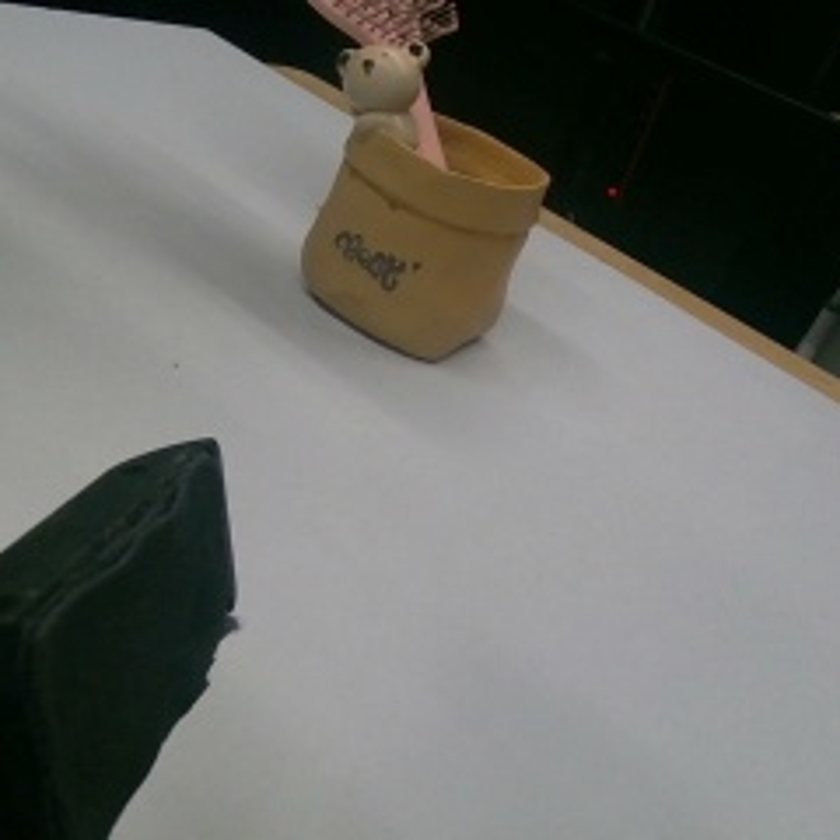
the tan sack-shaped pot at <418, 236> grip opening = 3 inches
